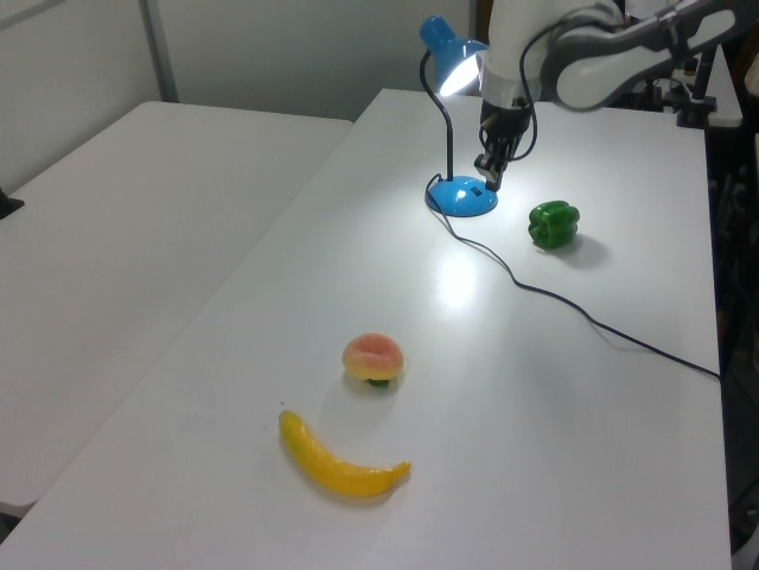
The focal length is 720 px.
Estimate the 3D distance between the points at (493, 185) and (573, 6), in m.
0.32
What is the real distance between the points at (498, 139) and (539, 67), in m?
0.12
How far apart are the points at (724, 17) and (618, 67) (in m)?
0.12
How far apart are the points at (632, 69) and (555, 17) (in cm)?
13.7
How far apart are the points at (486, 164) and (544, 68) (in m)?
0.21
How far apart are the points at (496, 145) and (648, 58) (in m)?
0.27
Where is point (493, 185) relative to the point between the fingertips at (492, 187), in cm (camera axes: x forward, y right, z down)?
-2.2, -0.2, 0.1
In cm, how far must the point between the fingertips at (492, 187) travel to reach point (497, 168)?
5.7
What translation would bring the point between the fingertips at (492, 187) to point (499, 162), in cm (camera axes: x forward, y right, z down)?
-6.4, 0.1, -3.0
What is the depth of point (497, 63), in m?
0.98
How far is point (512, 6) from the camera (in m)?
0.92
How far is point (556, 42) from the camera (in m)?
0.90
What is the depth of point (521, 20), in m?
0.93
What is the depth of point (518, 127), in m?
1.06
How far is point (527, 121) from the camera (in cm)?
106.3
